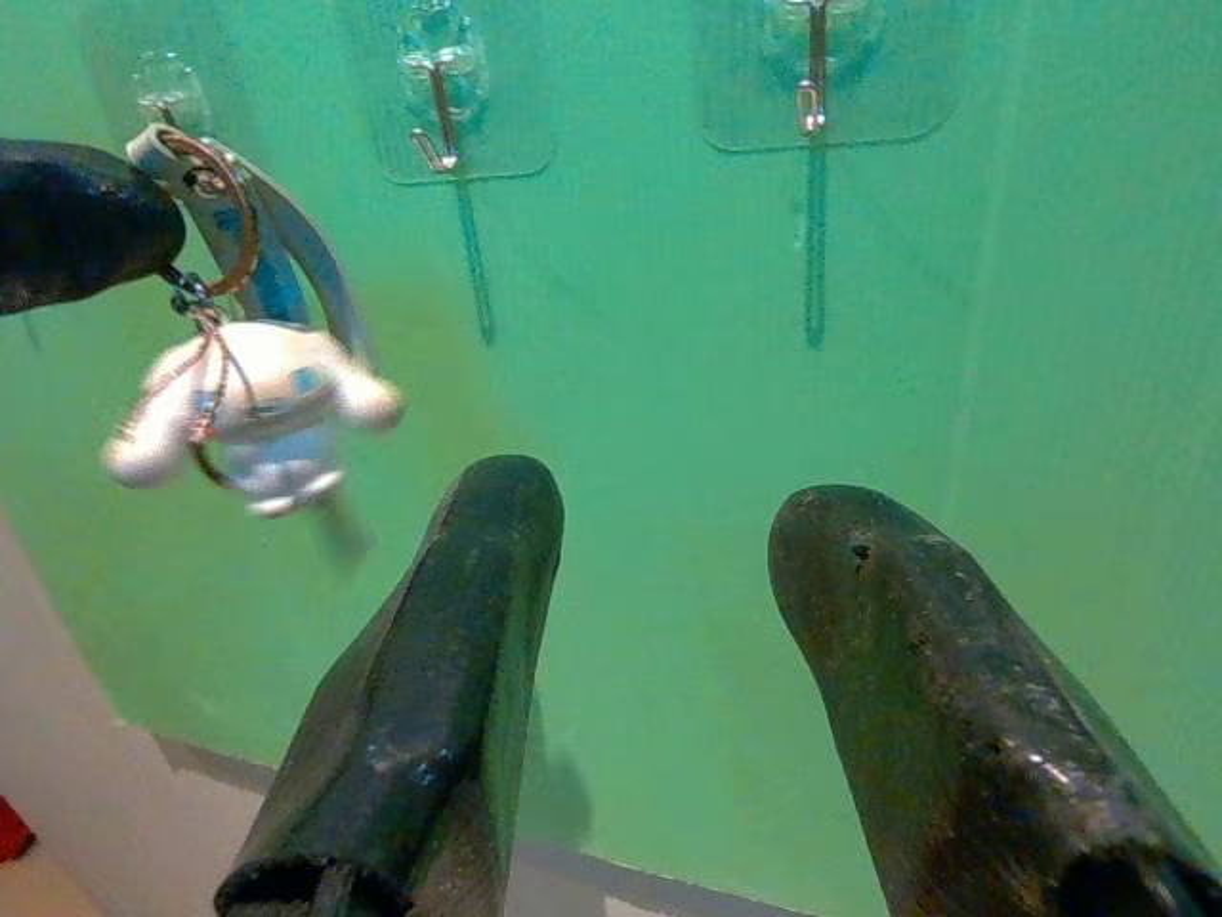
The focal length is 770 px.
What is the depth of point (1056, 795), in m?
0.054
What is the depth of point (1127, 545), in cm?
18.7
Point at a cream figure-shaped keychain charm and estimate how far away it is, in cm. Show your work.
Location: (260, 386)
Edges: (246, 498), (272, 186)
Size in pixels = √((272 - 246)² + (498 - 186)²) = 313 px
Real size ≈ 6.4 cm
Distance from the camera = focal length · real size / size in pixels = 770 · 6.4 / 313 = 15.7 cm
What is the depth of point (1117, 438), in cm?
17.4
